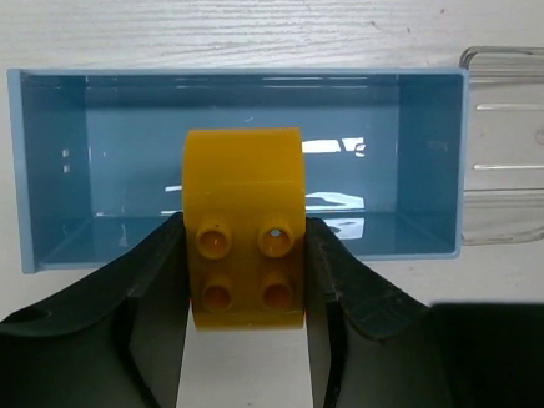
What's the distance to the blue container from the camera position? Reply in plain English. From the lens, the blue container is about 245 mm away.
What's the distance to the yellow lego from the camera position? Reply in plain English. From the lens, the yellow lego is about 125 mm away.
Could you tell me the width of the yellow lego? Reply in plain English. Measured across, the yellow lego comes to 31 mm.
